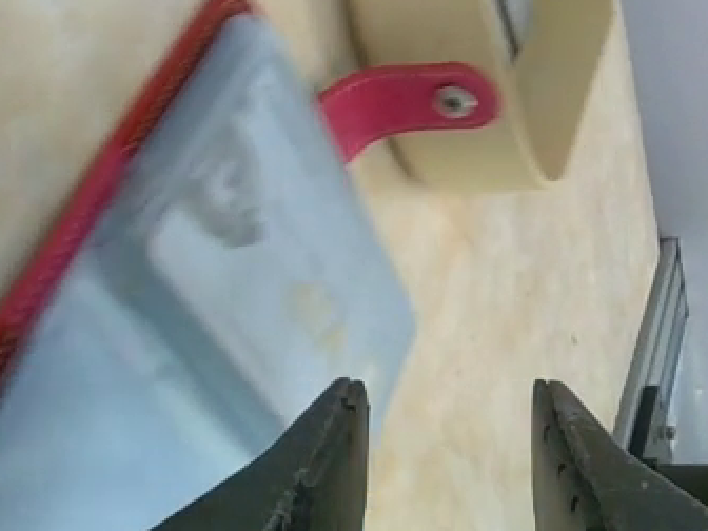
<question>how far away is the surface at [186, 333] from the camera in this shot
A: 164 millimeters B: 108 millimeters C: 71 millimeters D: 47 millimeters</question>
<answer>A</answer>
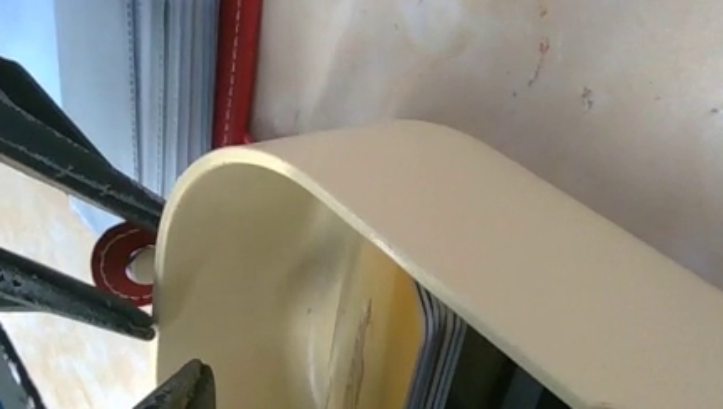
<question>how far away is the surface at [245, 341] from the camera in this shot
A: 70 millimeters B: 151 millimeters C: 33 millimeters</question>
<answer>B</answer>
